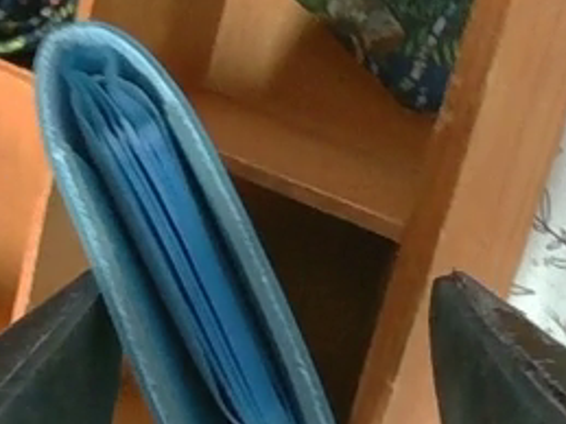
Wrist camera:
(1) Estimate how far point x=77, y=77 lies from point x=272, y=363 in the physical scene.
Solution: 0.052 m
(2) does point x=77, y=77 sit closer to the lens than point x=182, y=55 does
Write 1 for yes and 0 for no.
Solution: 1
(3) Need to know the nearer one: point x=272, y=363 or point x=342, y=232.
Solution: point x=272, y=363
